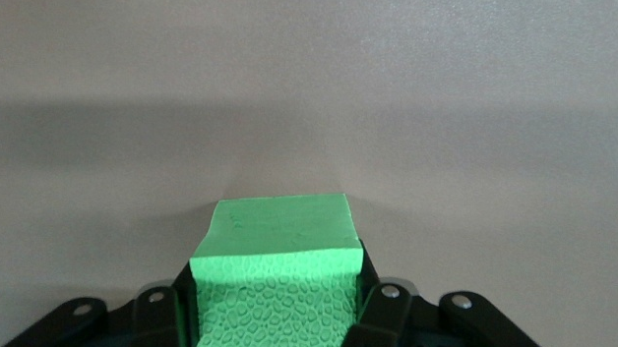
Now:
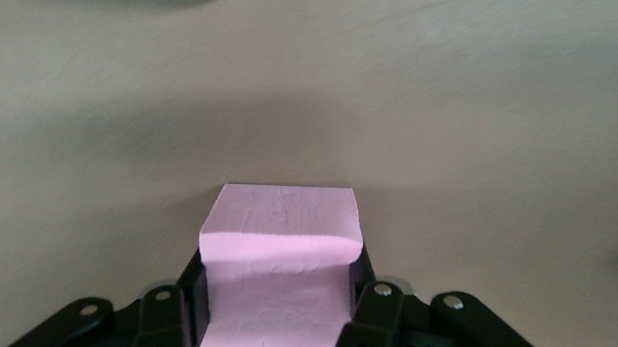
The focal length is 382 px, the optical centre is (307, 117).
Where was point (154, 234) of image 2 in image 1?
out of view
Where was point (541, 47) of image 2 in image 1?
out of view
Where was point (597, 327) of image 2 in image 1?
out of view
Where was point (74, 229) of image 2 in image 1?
out of view
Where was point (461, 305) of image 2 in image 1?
on the gripper
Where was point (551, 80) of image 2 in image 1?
out of view
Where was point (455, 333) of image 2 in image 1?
on the gripper
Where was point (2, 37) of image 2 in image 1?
out of view
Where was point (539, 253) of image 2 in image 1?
out of view
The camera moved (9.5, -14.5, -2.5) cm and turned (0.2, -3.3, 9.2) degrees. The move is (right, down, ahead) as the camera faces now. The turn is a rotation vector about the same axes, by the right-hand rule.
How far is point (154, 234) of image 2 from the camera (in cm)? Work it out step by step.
Same point in image 1: out of view, so can't triangulate
Estimated depth: about 19.0 cm
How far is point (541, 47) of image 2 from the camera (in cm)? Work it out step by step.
Same point in image 1: out of view, so can't triangulate
Estimated depth: about 18.0 cm
